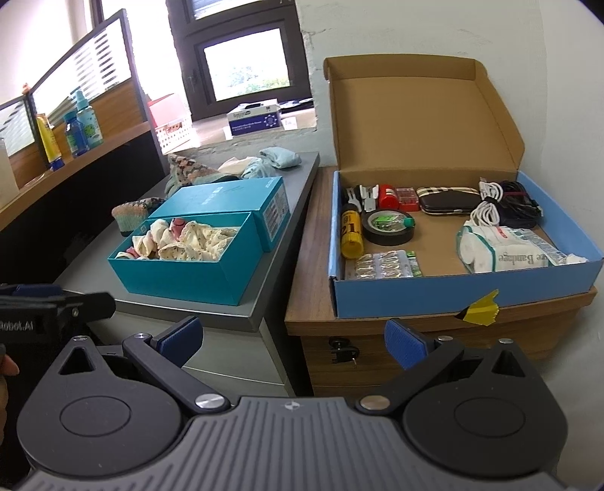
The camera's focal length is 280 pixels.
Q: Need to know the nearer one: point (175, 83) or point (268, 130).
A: Point (268, 130) is closest.
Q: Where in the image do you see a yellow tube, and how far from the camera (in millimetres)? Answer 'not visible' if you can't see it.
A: (351, 234), 324 millimeters
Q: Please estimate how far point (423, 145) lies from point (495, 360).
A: Straight line: 399 millimeters.
